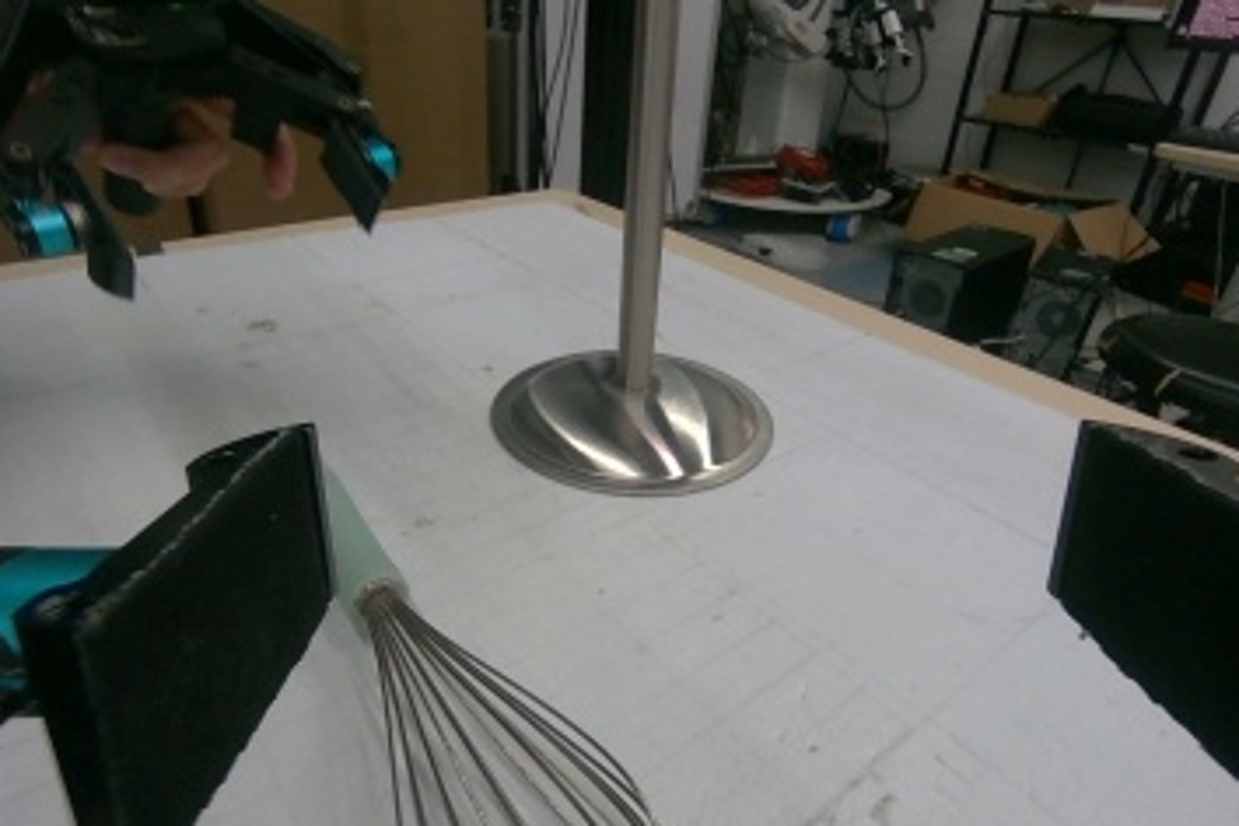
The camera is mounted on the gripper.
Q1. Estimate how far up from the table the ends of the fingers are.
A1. The tips are 13.5 centimeters up.

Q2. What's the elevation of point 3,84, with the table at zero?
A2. It's 16.3 centimeters up.

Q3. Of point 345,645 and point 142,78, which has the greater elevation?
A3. Point 142,78 is higher.

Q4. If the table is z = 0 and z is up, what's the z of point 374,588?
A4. It's 2.4 centimeters up.

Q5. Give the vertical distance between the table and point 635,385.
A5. It's 2.0 centimeters up.

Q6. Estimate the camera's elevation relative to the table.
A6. It's 19.8 centimeters up.

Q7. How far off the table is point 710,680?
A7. Its height is 0.0 centimeters.

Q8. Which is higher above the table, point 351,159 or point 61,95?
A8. Point 61,95 is higher.

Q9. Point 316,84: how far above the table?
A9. It's 16.0 centimeters up.

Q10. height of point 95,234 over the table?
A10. It's 12.4 centimeters up.

